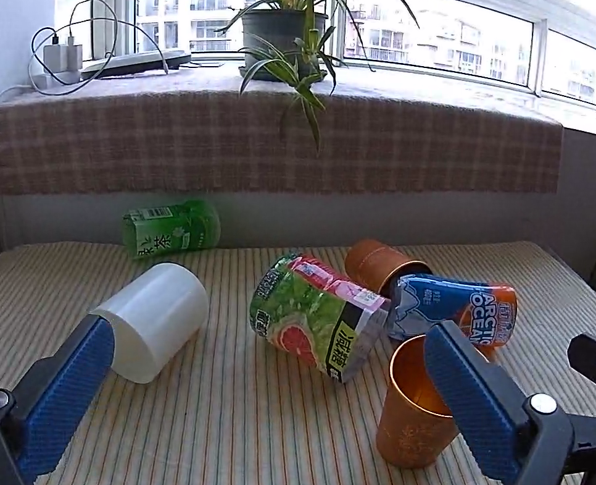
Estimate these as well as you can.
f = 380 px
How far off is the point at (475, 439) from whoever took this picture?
approximately 0.076 meters
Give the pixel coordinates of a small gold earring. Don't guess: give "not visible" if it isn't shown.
not visible
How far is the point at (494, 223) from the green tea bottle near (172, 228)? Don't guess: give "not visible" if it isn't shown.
approximately 0.504 meters
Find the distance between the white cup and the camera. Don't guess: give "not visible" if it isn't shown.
approximately 0.272 meters
